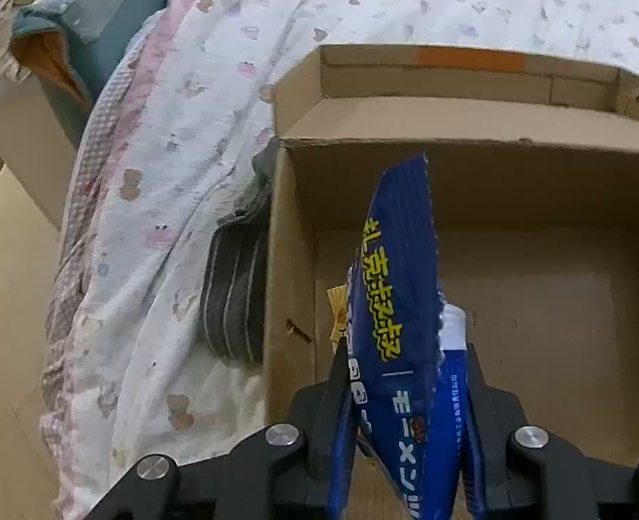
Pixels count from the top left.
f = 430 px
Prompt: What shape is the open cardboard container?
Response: It is rectangular with an open top.

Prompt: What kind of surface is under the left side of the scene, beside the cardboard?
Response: A pale cloth with a teddy bear print

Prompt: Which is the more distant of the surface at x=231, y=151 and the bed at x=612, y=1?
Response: the bed at x=612, y=1

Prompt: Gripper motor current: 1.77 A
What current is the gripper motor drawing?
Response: 1.77 A

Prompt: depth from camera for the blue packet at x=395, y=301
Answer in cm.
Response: 8.3 centimeters

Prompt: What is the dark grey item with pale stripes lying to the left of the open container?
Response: A piece of striped fabric

